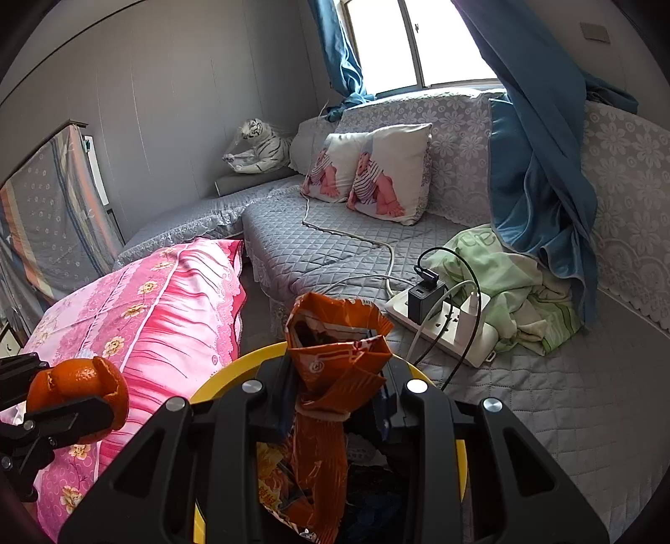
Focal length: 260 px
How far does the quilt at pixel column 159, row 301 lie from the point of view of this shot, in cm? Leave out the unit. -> 37.1
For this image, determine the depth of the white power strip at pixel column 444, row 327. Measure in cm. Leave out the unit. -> 35.8
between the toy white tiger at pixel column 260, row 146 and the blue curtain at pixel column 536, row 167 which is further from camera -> toy white tiger
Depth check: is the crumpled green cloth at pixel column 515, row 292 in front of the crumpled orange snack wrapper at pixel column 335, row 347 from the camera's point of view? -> No
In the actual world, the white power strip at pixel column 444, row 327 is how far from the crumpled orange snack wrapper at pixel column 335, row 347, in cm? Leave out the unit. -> 33.1
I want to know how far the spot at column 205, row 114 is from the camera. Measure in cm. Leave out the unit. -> 182.9
